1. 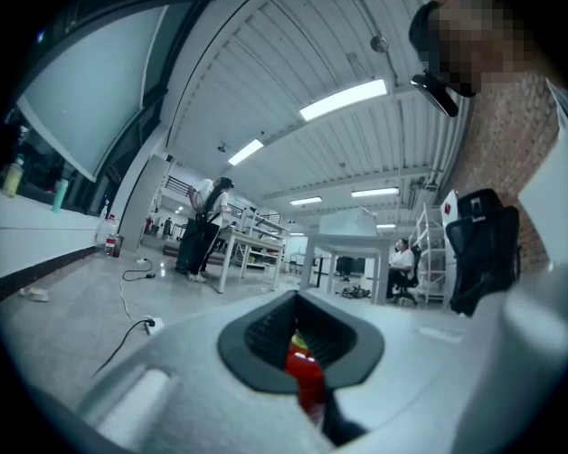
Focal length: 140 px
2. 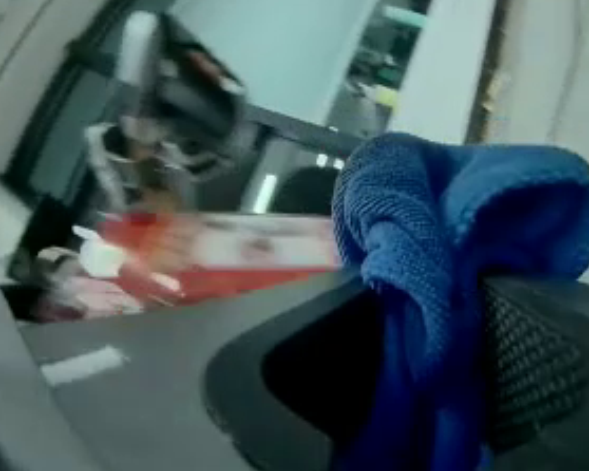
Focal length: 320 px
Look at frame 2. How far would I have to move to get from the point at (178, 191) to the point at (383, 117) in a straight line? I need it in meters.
1.4 meters

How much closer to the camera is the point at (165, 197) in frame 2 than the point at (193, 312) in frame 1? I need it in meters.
0.5 meters

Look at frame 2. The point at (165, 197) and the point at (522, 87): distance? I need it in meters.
0.9 meters

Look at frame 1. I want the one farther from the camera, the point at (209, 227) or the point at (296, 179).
The point at (296, 179)

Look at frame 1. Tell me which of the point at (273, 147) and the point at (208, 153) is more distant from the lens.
The point at (208, 153)

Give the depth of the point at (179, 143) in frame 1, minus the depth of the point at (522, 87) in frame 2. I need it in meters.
2.1 meters

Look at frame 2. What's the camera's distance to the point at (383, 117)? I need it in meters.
1.4 meters

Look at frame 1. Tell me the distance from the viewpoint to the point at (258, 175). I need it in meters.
3.9 meters

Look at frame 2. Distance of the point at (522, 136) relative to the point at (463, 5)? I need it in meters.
0.9 meters

